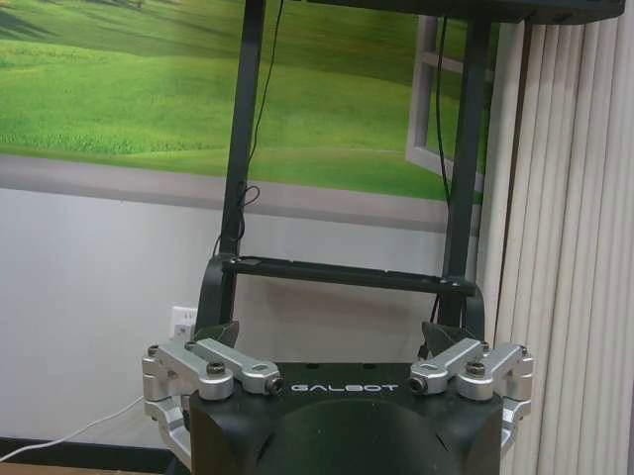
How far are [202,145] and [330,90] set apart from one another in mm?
362

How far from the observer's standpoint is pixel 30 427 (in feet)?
3.235

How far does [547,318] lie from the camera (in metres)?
0.899

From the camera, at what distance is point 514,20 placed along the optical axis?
0.823 meters

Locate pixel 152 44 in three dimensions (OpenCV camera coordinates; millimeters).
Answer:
(-408, -505, 985)

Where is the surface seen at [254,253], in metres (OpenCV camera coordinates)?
(-0.149, 0.034, 1.012)

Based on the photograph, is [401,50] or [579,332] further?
[401,50]

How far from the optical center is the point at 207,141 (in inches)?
39.25

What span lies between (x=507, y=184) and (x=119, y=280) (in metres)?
0.987

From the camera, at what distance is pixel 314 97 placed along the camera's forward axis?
3.306 ft

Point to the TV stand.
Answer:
(342,272)

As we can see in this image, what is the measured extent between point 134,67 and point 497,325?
109.8 centimetres

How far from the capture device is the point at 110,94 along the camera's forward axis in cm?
98.2

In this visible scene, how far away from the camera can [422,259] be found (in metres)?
1.031

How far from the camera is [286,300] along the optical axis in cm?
101.4

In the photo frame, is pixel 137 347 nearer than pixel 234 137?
No

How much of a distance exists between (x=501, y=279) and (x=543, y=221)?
0.544 ft
